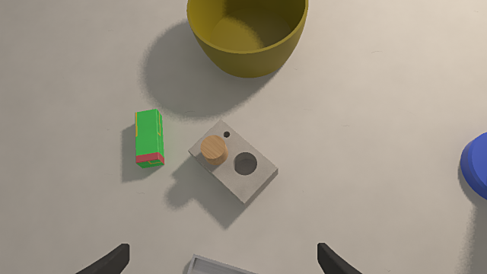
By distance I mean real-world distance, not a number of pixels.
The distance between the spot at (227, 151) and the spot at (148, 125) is 11.8 centimeters.
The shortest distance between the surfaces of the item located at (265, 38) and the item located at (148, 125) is 10.2 centimeters.
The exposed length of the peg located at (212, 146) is 2.5 centimeters.
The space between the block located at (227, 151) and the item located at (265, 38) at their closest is 7.3 centimeters.
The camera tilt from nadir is 23 deg.
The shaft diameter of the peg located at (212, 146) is 3.0 centimeters.
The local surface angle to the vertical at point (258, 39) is 90 deg.
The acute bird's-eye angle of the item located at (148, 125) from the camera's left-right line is 82 deg.
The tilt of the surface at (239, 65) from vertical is 8 deg.
